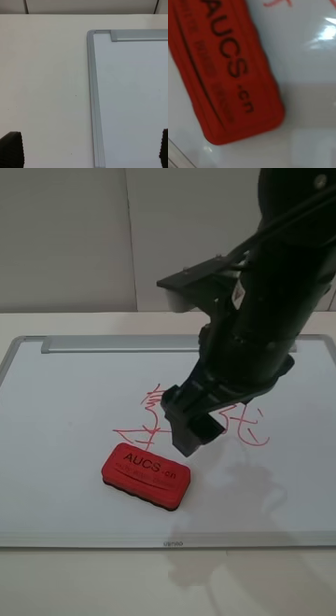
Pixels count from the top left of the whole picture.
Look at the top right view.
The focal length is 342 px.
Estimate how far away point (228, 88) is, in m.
0.225
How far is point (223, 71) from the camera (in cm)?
22.4
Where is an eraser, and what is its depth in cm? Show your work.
Position in the image: (218, 62)
Edges: (179, 70), (259, 39)
Apparent size = sqrt((259 - 179)^2 + (70 - 39)^2) = 86 px
Real size ≈ 5.7 cm
Depth = focal length * real size / apparent size = 342 * 5.7 / 86 = 22.7 cm
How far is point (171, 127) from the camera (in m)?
0.257
